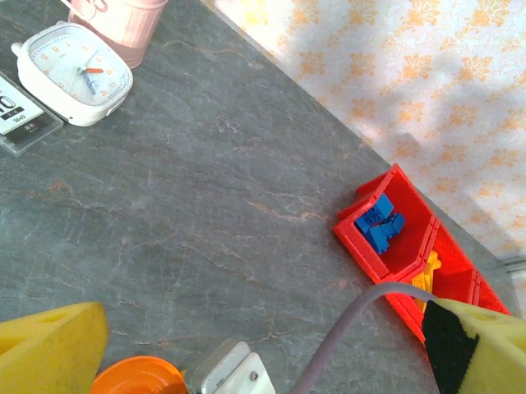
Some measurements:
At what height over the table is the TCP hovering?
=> ~246 mm
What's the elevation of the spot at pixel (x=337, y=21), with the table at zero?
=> ~122 mm
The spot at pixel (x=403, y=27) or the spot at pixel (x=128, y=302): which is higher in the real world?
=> The spot at pixel (x=403, y=27)
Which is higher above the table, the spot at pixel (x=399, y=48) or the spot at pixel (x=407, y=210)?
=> The spot at pixel (x=399, y=48)
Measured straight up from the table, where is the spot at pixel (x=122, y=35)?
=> ~54 mm
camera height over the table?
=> ~328 mm
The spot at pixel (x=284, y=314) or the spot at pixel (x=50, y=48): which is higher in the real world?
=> The spot at pixel (x=50, y=48)
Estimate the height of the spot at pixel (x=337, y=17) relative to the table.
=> ~127 mm
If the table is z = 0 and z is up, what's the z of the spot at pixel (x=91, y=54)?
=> ~39 mm
